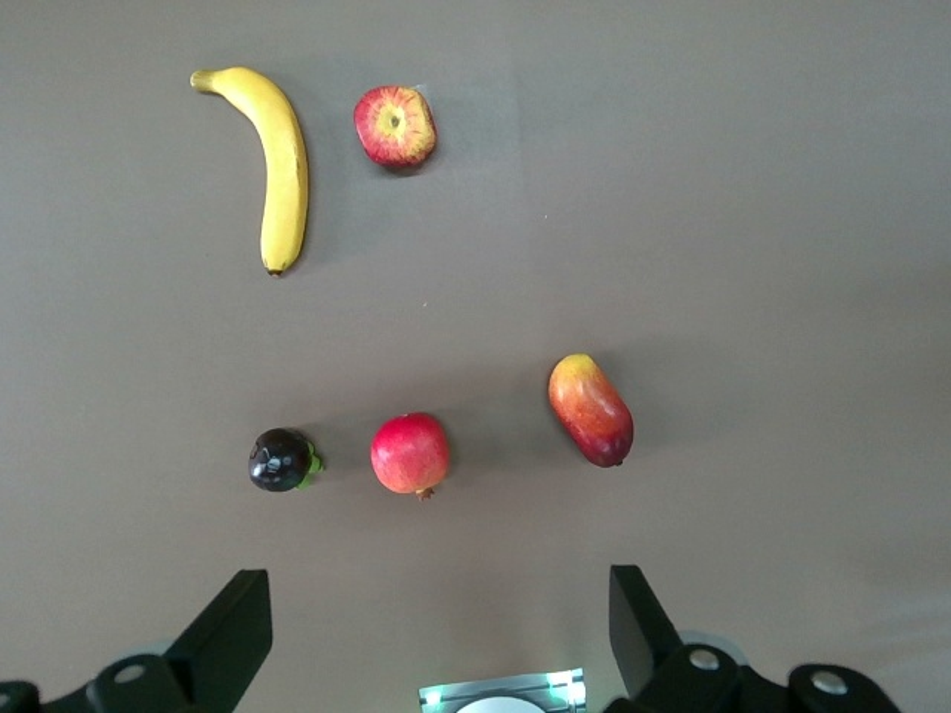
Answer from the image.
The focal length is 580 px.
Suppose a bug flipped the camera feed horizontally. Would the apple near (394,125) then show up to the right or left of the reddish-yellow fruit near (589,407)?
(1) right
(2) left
1
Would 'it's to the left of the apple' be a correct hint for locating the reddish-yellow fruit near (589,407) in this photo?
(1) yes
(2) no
2
